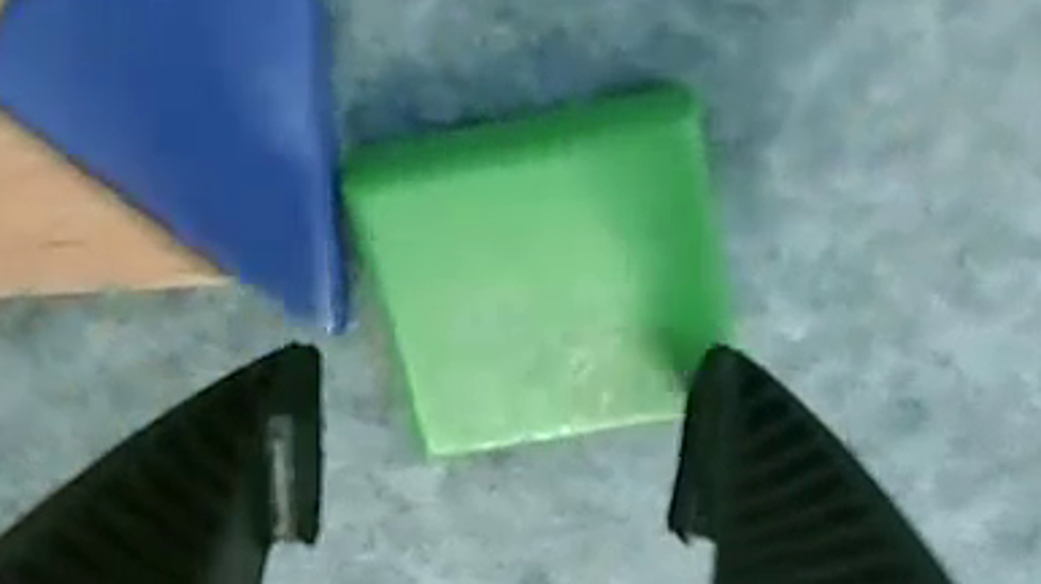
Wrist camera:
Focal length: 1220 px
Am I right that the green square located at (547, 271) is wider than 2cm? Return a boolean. true
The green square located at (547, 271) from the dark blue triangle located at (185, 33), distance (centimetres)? Straight line: 4.2cm.
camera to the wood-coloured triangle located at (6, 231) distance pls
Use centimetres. Somewhere near 12.3cm.
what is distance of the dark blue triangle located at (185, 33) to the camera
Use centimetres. The depth is 11.3cm.
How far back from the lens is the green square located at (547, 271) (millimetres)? Around 121mm.
